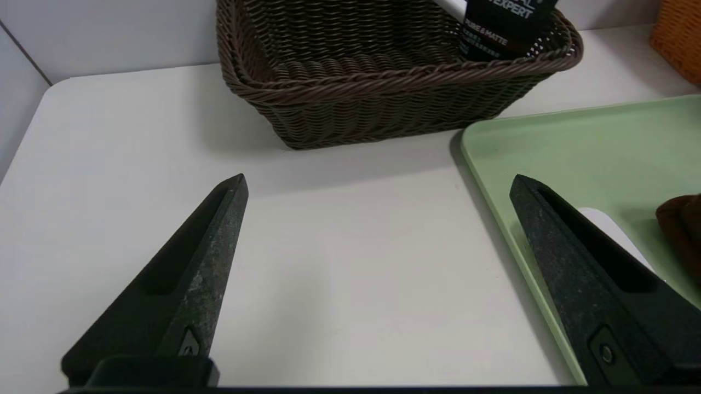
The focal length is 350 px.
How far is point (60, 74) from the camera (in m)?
0.40
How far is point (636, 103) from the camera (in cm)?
37.3
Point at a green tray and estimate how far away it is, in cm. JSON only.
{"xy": [614, 155], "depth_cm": 34.4}
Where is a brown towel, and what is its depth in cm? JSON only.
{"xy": [680, 211], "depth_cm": 27.3}
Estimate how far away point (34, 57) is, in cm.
38.4
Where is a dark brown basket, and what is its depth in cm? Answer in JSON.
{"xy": [308, 50], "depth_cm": 41.1}
